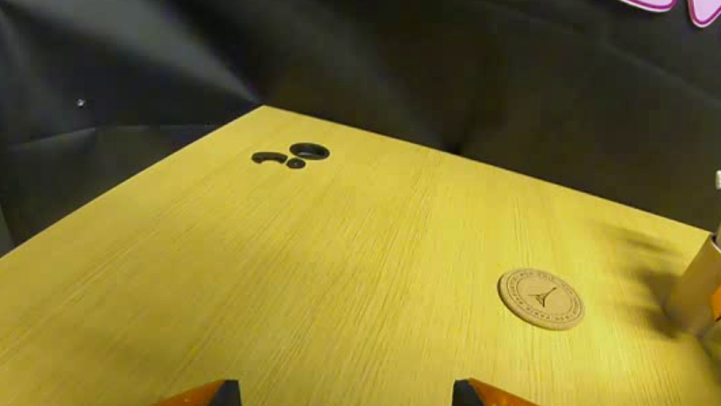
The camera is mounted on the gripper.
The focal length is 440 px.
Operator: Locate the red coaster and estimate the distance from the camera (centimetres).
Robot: Not in frame
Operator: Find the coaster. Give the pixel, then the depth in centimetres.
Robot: <541, 298>, 37.6 cm
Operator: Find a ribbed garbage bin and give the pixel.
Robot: No ribbed garbage bin visible
